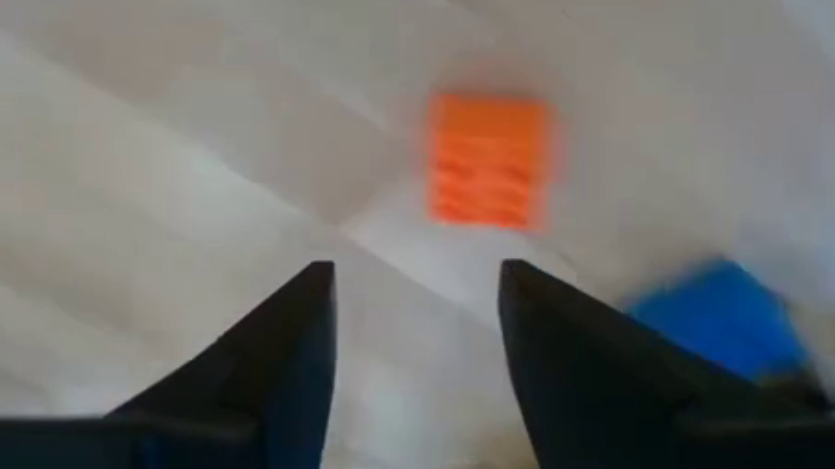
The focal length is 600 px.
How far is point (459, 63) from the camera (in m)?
0.17
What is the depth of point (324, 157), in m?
0.20
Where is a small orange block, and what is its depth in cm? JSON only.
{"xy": [490, 132], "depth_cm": 15.9}
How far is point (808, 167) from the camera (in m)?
0.17
